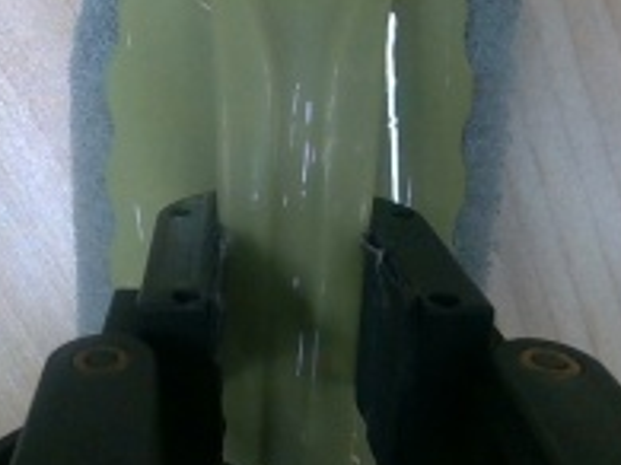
is the scrubber at [291, 81] closer than 4.3 cm to the camera
Format: JSON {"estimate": false}
Give me the direct distance from the scrubber at [291, 81] to the surface at [125, 377]. Use centimeters. Format: JSON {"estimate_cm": 4.5}
Which one's further back, the surface at [558, 125] or the surface at [453, 71]? Format: JSON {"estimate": "surface at [558, 125]"}
Estimate, in the real 3D scene, the distance from the surface at [170, 27] to the surface at [339, 428]. Use centimeters. Format: JSON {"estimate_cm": 6.3}
How far is it from the surface at [527, 431] over to the surface at [558, 125] in centimeters? Format: JSON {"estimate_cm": 11.3}
